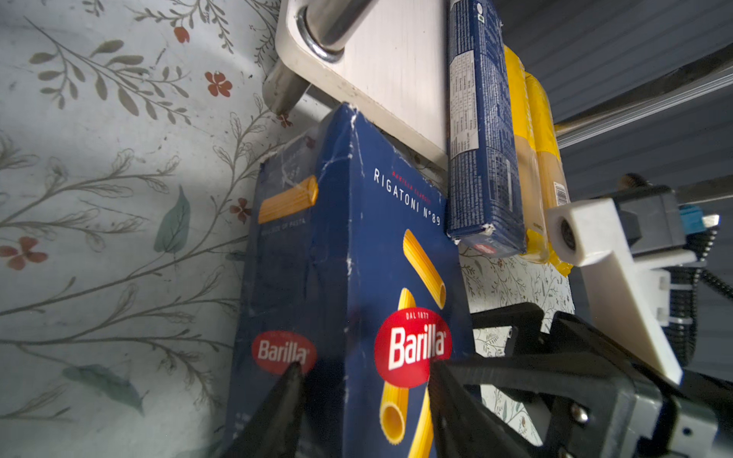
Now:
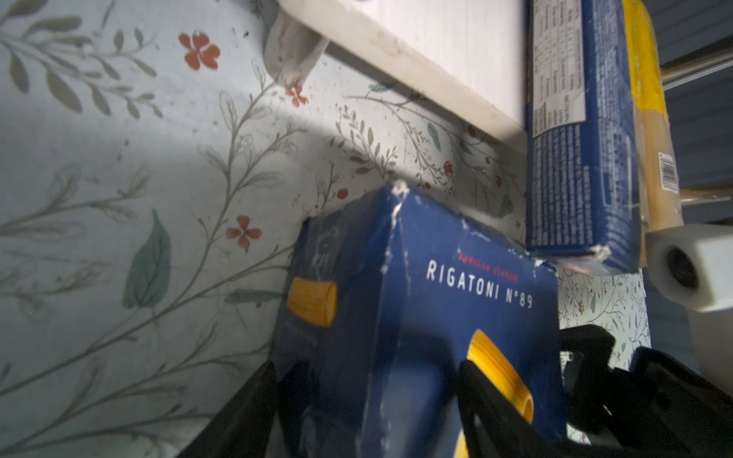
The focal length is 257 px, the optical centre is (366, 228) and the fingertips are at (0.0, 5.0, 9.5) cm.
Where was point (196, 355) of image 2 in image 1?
[203, 294]
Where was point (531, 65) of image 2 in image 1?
[449, 114]
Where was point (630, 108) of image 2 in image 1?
[511, 143]
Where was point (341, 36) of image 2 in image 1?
[318, 82]
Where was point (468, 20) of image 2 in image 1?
[402, 81]
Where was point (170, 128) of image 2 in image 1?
[195, 132]
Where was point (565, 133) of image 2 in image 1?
[467, 156]
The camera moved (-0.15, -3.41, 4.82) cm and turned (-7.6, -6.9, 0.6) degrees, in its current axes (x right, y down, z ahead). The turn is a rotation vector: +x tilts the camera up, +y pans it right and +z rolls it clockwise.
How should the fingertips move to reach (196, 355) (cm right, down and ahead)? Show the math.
Same point in image 1: (203, 294)
Lens distortion: small
Corrected for the turn = (203, 294) rotated by (7.6, 6.9, -0.6) degrees = (247, 257)
Shift in y = 257 - 355 = -98 px
Pixels from centre = 257 - 228 = 29 px
Depth = (focal length × move down - pixels from centre × move ahead) / shift = (257 × (-3.41) - 29 × 4.82) / (-98) = (-876.37 - 139.78) / (-98) = -1016.15 / (-98) = 10.4 cm
Right of the camera ≈ -6.9 cm
Down from the camera ≈ 4.8 cm
Offset = (right, down, depth) - fingertips = (-6.9, 4.8, 10.4) - (0.0, 5.0, 9.5) = (-6.9, -0.2, 0.9) cm
If I closed now, would that point be between the fingertips? no
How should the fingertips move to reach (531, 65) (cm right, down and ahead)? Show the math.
Same point in image 1: (449, 114)
Lens distortion: small
Corrected for the turn = (449, 114) rotated by (7.6, 6.9, -0.6) degrees = (491, 62)
Shift in x = 491 - 531 = -40 px
Pixels from centre = 491 - 366 = 125 px
Depth = (focal length × move right - pixels from centre × move ahead) / shift = (257 × (-0.15) - 125 × 4.82) / (-40) = (-38.55 - 602.5) / (-40) = -641.05 / (-40) = 16.0 cm
Right of the camera ≈ 10.3 cm
Down from the camera ≈ -9.5 cm
Offset = (right, down, depth) - fingertips = (10.3, -9.5, 16.0) - (0.0, 5.0, 9.5) = (10.3, -14.5, 6.5) cm
If I closed now, would that point be between the fingertips? no
